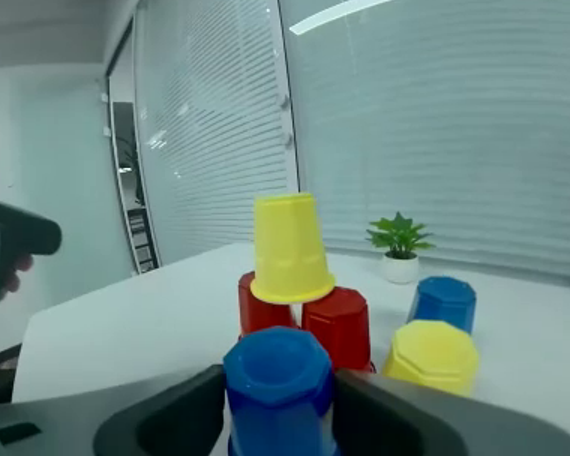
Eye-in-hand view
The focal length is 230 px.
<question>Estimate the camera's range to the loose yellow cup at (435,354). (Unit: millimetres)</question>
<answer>90</answer>
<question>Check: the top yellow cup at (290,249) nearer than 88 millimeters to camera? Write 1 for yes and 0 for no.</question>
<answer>0</answer>
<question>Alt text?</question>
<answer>A robot gripper holds a plastic cup in front of other colorful cups on a white table.</answer>
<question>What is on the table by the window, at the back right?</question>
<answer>a small potted plant</answer>
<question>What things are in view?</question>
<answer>cups, potted plant, table, gripper, blinds, glass panels</answer>
